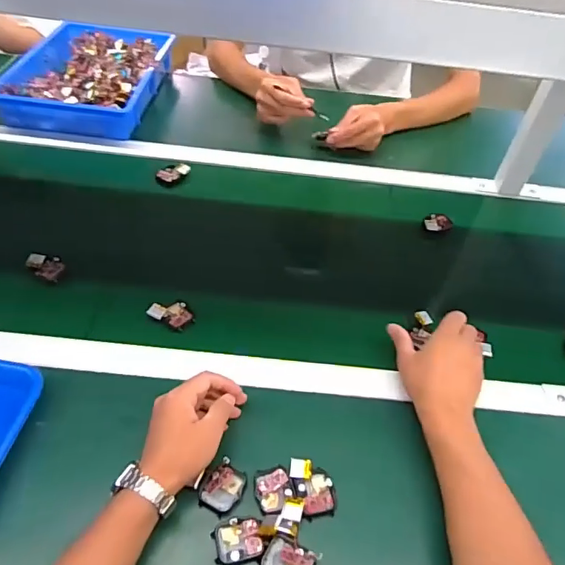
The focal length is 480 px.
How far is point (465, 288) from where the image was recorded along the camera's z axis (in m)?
0.977

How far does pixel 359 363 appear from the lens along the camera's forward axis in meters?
0.627

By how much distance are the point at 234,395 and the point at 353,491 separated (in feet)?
0.507

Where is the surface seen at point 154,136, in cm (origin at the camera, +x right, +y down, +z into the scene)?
(-25.9, -29.5, 100.1)

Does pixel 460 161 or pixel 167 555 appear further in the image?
pixel 460 161

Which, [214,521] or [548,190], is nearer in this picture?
[214,521]

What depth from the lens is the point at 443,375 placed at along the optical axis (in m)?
0.502

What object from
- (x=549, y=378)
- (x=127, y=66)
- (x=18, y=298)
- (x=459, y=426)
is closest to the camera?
(x=459, y=426)

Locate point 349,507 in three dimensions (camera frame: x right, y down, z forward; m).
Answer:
(0.067, 0.222, 0.466)

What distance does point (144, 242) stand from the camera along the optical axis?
74.5 centimetres

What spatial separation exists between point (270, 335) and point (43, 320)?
277 millimetres

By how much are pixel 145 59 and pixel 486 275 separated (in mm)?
785

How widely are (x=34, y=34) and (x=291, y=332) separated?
2.972ft

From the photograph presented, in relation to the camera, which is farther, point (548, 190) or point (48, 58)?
point (48, 58)

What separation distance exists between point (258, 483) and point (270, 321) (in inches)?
8.50

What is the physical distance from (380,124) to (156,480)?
69.6 cm

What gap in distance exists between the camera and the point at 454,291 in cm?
98.9

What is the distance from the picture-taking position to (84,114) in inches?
32.89

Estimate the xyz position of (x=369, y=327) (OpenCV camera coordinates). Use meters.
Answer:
(0.114, 0.060, 0.632)

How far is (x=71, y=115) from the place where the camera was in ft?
2.755

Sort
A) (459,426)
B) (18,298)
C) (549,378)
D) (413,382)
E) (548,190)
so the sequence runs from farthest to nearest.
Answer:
(548,190) → (549,378) → (18,298) → (413,382) → (459,426)

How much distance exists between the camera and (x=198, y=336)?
0.604 meters

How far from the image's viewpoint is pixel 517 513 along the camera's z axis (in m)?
0.419
